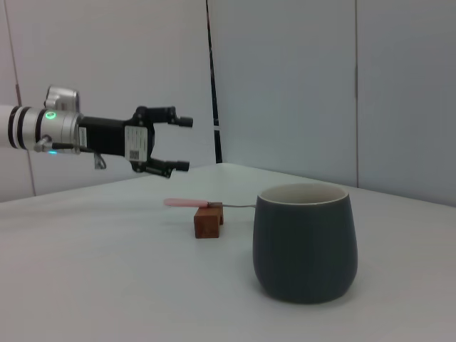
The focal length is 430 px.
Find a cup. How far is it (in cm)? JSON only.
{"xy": [306, 243], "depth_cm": 36.5}
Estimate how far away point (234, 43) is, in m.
0.970
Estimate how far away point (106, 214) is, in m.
0.706
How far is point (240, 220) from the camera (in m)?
0.631
